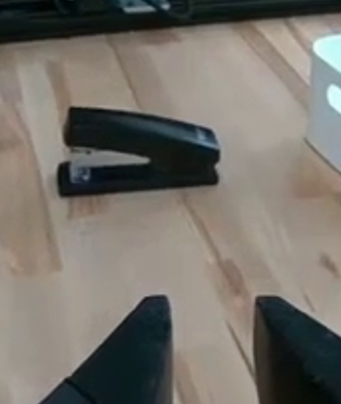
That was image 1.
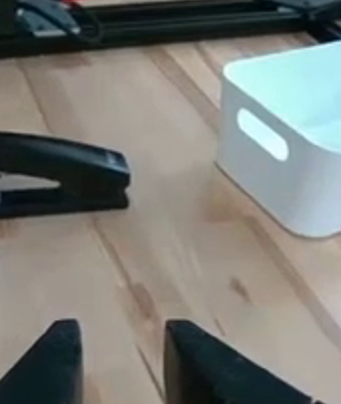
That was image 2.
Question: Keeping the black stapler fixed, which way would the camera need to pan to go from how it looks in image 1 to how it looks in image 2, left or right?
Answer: Right

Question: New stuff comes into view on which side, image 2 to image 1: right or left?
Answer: Left

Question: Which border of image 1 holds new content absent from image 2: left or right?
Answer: Left

